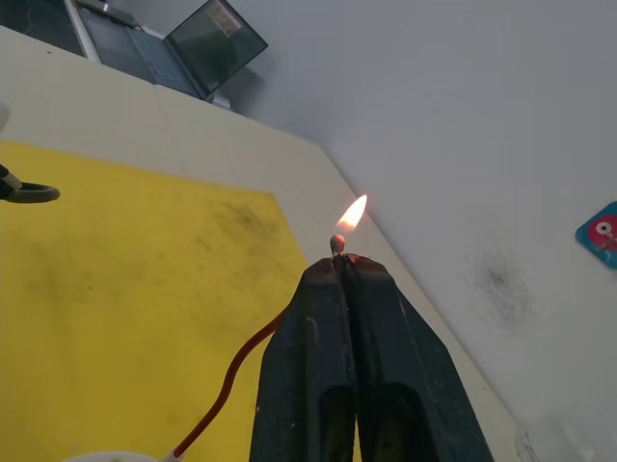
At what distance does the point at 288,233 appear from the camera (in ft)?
1.616

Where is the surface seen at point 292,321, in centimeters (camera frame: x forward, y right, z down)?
(7.0, -0.3, 1.7)

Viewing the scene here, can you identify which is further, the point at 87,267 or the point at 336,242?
the point at 87,267

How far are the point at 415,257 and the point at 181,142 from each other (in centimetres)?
42.9

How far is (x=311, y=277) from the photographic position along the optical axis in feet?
0.266

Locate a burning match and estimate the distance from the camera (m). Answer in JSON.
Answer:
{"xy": [338, 243], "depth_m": 0.109}

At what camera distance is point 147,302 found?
29.2 centimetres

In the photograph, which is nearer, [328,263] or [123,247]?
[328,263]

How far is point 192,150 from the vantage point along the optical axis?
51.4 cm

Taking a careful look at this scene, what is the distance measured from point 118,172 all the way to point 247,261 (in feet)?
0.517

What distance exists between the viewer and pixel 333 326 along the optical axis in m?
0.067

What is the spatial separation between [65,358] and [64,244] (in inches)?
3.72

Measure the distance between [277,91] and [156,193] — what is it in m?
0.701

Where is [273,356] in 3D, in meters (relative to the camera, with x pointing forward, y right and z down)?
(0.064, -0.006, 0.022)

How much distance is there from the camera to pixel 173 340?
0.282 m

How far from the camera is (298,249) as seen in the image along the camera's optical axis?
48.0cm

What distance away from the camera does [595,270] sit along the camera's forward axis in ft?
1.613

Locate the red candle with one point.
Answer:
[227,387]

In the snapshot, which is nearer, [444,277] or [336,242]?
[336,242]
